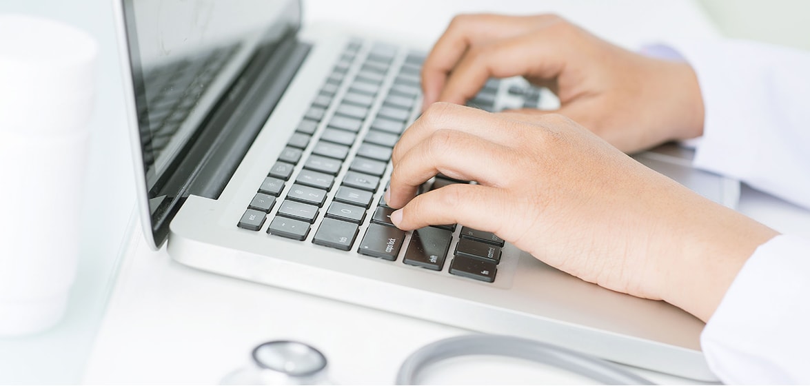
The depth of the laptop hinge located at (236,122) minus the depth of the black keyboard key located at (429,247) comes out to eighty-four millimetres.
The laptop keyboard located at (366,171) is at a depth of five hundred thirty-nine millimetres.
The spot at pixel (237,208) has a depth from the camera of four hundred eighty-five millimetres.
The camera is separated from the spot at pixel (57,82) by three hundred eighty-two millimetres.
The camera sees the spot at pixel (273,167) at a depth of five hundred twenty-three millimetres.
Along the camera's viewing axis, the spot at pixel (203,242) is four hundred fifty-nine millimetres out.
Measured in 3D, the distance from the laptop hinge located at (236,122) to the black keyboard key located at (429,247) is one hundred forty-one millimetres.
